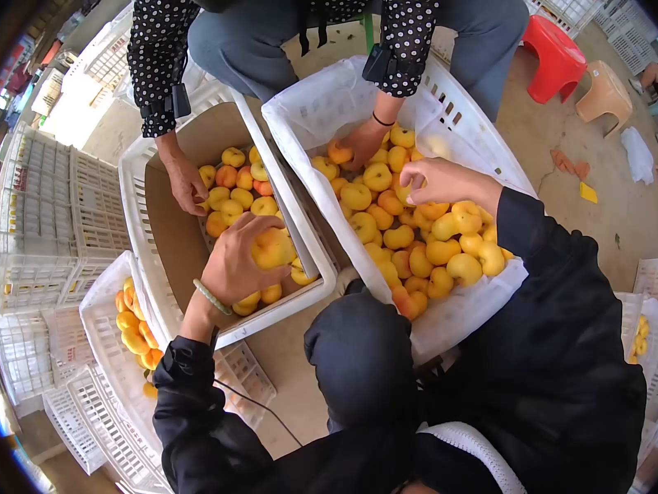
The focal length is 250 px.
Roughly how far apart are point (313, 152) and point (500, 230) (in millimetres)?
500

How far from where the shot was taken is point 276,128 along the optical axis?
15.06 inches

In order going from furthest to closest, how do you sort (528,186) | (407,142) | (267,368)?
(267,368)
(407,142)
(528,186)

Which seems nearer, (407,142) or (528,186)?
(528,186)

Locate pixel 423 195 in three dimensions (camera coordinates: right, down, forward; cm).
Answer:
(12.4, -6.9, 31.1)

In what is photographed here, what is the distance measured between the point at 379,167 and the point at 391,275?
0.27m

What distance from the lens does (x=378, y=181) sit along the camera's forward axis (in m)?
0.59

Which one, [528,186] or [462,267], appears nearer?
[528,186]

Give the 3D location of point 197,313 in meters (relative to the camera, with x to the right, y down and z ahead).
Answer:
(-0.146, 0.071, 0.245)

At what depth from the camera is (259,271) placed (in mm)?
278

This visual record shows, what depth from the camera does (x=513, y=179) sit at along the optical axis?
0.36 metres

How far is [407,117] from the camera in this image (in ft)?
1.98

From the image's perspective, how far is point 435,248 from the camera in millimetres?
507

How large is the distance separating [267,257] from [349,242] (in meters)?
0.12

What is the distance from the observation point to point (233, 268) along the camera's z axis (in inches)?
10.40

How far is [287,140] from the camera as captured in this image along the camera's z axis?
378mm

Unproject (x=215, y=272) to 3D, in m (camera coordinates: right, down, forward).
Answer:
(-0.126, 0.028, 0.259)

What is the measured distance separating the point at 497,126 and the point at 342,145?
1.890ft

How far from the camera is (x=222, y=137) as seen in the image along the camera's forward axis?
2.201ft

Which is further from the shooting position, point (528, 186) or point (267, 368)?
point (267, 368)

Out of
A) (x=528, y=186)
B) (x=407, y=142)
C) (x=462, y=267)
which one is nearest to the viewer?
(x=528, y=186)

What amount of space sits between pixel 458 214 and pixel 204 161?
0.72m

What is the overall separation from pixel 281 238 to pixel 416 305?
29.1cm
